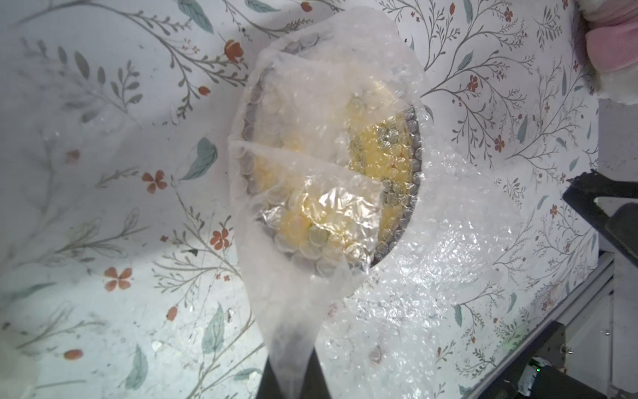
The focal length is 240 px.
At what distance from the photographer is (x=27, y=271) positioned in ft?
0.330

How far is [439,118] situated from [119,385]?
0.976 feet

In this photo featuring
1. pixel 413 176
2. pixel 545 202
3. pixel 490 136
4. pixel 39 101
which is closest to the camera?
pixel 39 101

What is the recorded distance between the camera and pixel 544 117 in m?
0.319

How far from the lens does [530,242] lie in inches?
13.19

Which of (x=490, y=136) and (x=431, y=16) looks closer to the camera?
(x=431, y=16)

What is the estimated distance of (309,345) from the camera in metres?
0.078

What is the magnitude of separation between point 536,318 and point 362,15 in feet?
1.420

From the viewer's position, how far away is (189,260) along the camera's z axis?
0.136 m

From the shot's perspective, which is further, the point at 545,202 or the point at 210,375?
the point at 545,202

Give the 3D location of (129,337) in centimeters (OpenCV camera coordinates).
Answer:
(-10.8, 7.4, 12.4)

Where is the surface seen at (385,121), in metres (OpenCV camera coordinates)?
(0.048, -0.055, 0.183)

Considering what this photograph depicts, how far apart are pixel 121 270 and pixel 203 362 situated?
0.074 m

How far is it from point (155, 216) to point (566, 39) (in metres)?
0.481

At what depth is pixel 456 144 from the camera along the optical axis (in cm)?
24.4

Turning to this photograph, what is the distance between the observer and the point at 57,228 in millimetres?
105

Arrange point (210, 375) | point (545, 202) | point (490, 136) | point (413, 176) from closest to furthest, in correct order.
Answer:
point (210, 375), point (413, 176), point (490, 136), point (545, 202)

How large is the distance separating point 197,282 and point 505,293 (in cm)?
35.6

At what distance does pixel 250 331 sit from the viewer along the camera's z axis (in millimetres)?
157

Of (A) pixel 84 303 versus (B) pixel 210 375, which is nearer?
(A) pixel 84 303

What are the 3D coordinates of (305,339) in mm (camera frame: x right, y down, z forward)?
(-5, 44, 80)

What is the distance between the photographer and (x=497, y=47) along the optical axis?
0.859ft

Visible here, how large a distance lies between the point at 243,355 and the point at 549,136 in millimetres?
417
